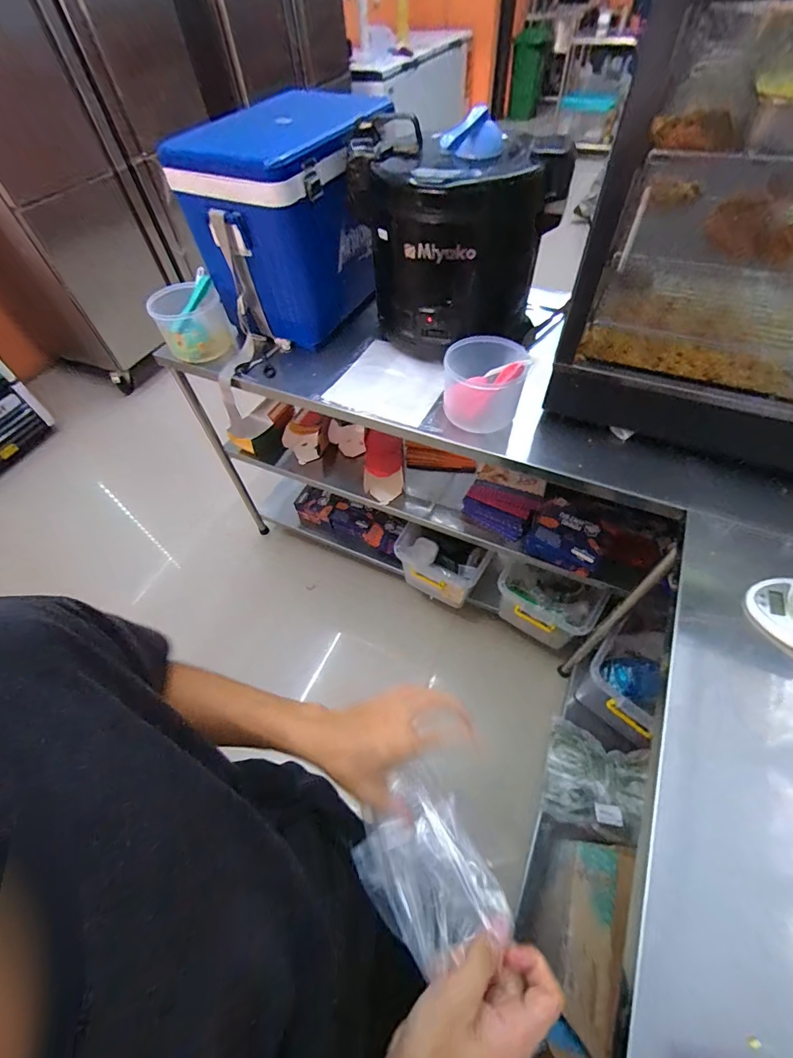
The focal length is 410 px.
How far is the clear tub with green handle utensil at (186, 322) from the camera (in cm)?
106.6
